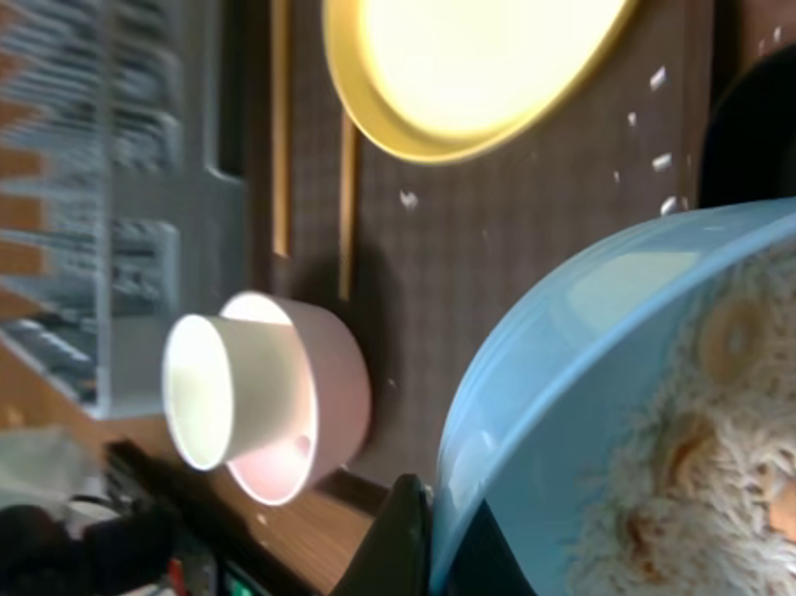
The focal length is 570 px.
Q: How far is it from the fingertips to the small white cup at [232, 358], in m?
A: The fingertips are 0.200 metres from the small white cup at [232, 358].
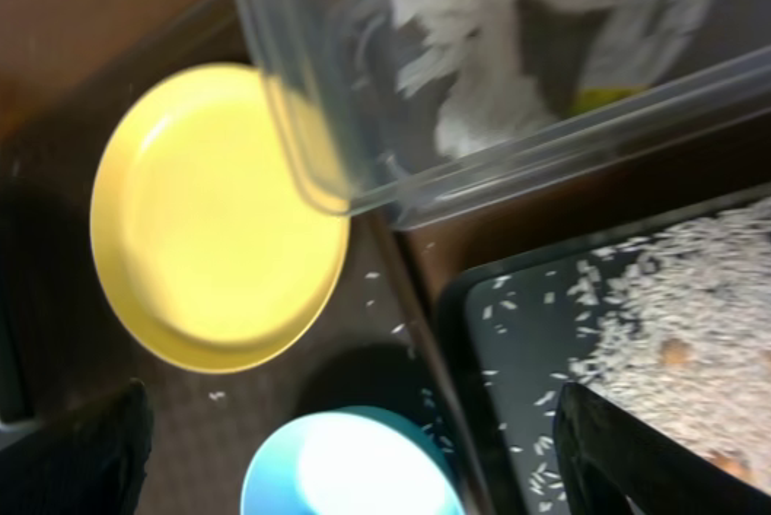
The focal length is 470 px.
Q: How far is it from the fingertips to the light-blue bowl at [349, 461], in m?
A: The fingertips are 0.201 metres from the light-blue bowl at [349, 461].
